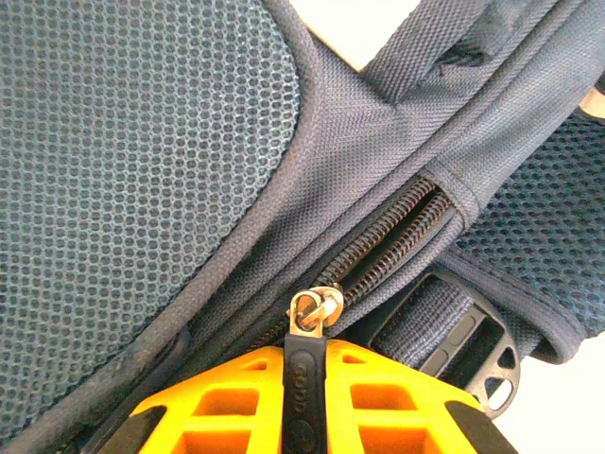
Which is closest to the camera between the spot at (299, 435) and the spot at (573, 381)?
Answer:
the spot at (299, 435)
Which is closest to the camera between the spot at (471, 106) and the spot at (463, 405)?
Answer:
the spot at (463, 405)
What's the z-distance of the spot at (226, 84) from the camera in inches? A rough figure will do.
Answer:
3 inches
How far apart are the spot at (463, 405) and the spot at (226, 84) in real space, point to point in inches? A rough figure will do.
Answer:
3 inches
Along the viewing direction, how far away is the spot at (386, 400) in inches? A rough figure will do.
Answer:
3 inches
